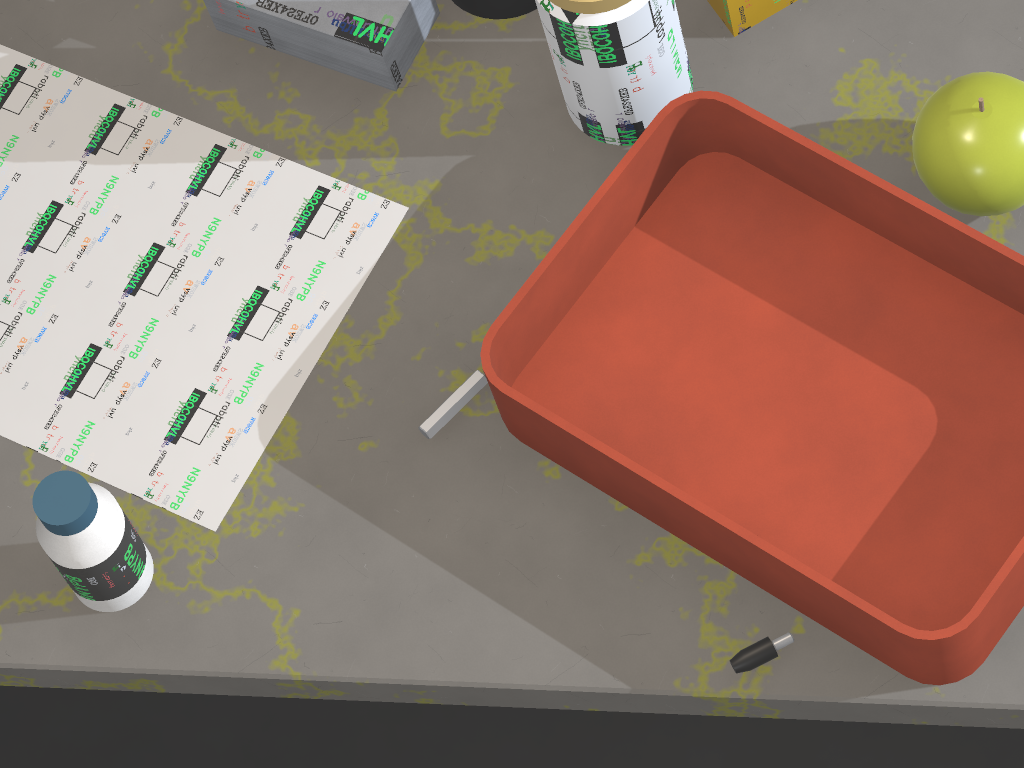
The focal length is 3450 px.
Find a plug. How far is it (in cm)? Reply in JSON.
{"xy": [759, 653], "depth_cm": 170.6}
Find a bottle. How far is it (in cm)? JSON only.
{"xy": [91, 542], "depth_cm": 172.7}
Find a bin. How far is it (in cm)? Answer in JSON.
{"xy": [788, 380], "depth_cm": 178.0}
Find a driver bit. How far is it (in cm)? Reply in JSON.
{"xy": [453, 404], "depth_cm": 180.0}
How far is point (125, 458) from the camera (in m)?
1.83
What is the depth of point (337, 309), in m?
1.85
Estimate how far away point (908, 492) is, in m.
1.74
